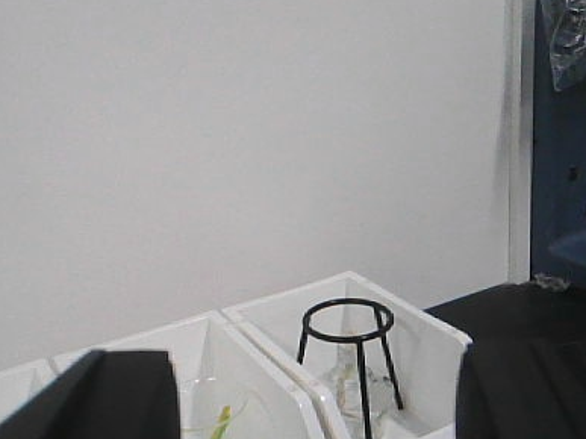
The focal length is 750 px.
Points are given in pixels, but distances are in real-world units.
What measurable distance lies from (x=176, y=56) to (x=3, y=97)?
159mm

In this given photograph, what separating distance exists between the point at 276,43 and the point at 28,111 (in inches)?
9.90

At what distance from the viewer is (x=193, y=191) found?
752 millimetres

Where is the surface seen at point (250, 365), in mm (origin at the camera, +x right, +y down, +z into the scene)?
(-35, 124, 630)

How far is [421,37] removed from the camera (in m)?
0.839

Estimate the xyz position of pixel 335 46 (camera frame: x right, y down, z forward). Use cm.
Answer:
(4.6, -18.6, 78.8)

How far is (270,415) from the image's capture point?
59.2cm

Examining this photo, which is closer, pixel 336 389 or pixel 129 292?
pixel 336 389

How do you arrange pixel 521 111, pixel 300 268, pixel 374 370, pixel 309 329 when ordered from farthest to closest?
pixel 521 111 > pixel 300 268 > pixel 374 370 > pixel 309 329

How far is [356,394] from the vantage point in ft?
2.095

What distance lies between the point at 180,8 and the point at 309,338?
0.332 metres

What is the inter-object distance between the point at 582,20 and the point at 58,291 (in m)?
0.635

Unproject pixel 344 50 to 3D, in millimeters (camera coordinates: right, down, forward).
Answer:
(56, -183, 795)

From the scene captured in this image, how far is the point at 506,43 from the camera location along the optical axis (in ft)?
2.949

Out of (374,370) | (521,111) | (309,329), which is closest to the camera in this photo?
(309,329)

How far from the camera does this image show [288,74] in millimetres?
770

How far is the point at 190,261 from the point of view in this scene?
0.769 m

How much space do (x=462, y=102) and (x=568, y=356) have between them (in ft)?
1.049

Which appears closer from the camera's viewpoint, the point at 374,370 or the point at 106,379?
the point at 106,379

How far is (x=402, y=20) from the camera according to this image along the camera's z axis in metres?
0.821

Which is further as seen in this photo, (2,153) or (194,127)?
(194,127)

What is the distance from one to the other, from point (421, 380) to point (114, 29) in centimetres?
42.9

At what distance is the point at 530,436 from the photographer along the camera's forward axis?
8.8 centimetres
